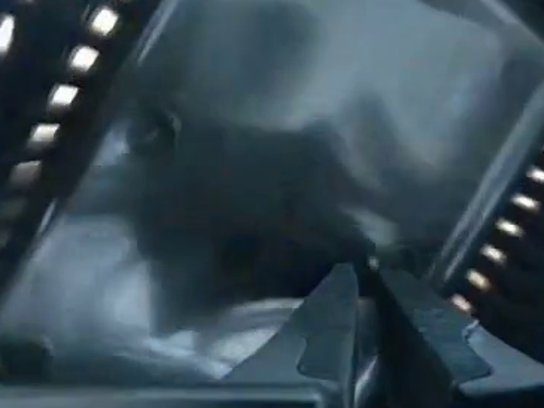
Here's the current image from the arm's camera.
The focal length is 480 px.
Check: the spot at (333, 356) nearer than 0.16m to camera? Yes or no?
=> Yes.
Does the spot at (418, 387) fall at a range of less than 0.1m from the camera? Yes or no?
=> Yes.
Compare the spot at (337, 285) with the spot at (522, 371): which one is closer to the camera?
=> The spot at (522, 371).
